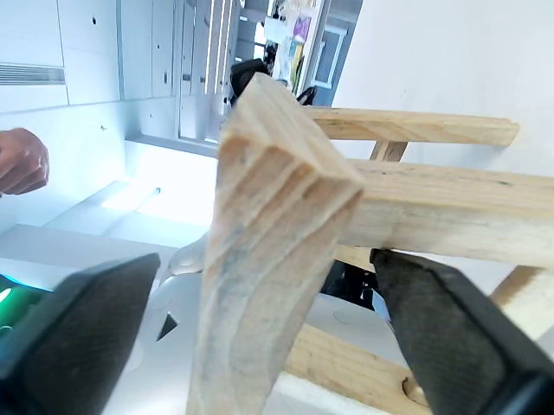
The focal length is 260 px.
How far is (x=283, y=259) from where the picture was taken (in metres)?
0.07

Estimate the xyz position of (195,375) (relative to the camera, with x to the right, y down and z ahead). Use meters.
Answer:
(-0.027, 0.050, 0.088)

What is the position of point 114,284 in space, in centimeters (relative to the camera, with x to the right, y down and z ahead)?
(-4.4, 1.6, 7.2)

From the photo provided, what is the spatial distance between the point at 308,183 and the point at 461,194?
0.05 m

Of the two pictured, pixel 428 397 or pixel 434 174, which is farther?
pixel 434 174

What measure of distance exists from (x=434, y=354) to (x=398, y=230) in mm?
34

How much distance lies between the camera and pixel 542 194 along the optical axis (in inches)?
3.33

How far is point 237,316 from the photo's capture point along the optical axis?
7.7cm

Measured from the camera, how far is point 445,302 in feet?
0.21

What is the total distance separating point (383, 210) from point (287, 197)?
3.2 centimetres

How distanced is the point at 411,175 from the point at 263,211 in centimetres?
5.7

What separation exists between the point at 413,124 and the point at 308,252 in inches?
5.45

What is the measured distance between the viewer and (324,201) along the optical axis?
65 millimetres

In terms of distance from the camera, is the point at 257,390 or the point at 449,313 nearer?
the point at 449,313

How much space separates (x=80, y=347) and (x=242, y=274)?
0.04 meters

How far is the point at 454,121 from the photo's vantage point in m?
0.16

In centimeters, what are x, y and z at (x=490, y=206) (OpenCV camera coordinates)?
(6.3, -0.6, 7.7)

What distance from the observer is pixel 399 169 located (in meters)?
0.10

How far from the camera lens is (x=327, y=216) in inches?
2.60

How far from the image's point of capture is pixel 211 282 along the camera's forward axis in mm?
73
